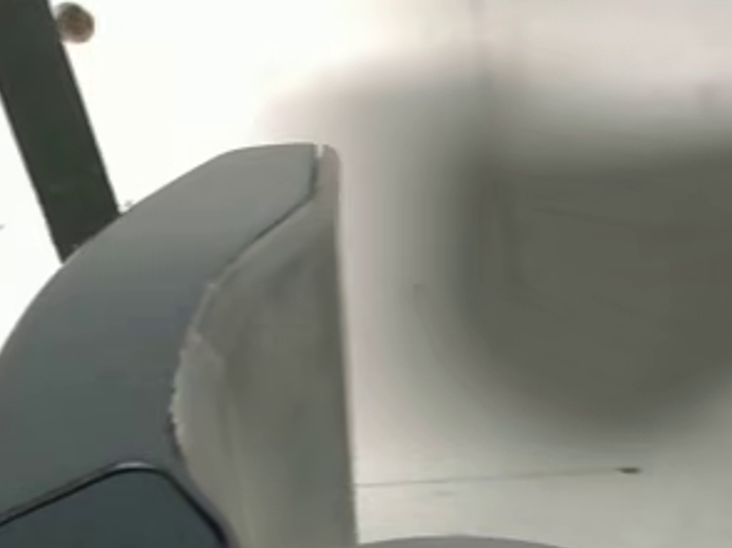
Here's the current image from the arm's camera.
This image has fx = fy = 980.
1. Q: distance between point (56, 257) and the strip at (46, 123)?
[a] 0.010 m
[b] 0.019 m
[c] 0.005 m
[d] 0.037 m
[d] 0.037 m
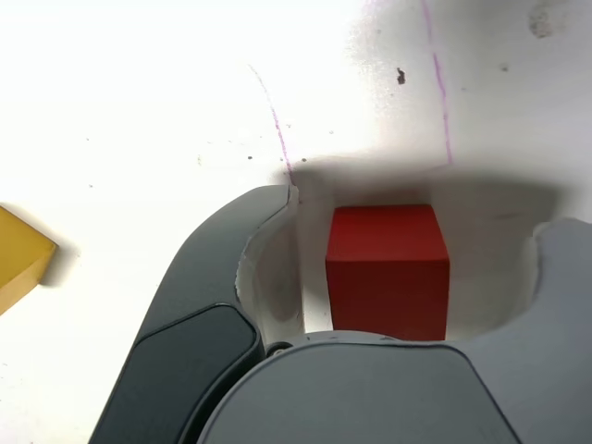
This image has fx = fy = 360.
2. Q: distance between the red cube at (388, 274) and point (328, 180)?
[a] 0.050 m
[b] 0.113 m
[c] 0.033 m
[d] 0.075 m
[a] 0.050 m
